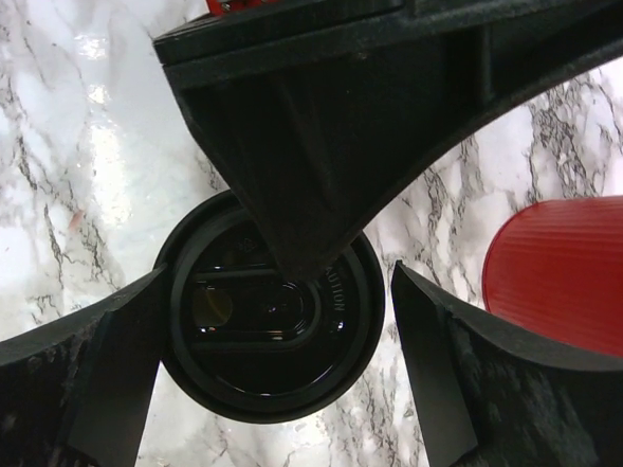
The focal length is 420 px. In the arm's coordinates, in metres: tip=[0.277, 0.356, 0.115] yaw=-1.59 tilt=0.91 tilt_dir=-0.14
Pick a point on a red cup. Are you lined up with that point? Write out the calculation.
Red cup: pixel (560, 259)
Spot straight below the gripper: (280, 279)
Offset right in the picture ≈ 0.146 m
Offset up in the picture ≈ 0.003 m
Picture right, in the arm's axes = (cos(yaw), sin(yaw)) = (cos(-1.59), sin(-1.59)) = (-0.019, -1.000)
Picture up, in the arm's axes = (-sin(yaw), cos(yaw)) = (1.000, -0.019)
Move = offset right · picture right + offset up · picture up = 0.146 · (-0.019, -1.000) + 0.003 · (1.000, -0.019) = (0.000, -0.146) m
New position = tip + move = (0.277, 0.356) + (0.000, -0.146) = (0.277, 0.210) m
Length of the move = √(0.000² + (-0.146)²) = 0.146 m
Lined up (within 0.02 m)? 0.146 ≥ 0.02, so no
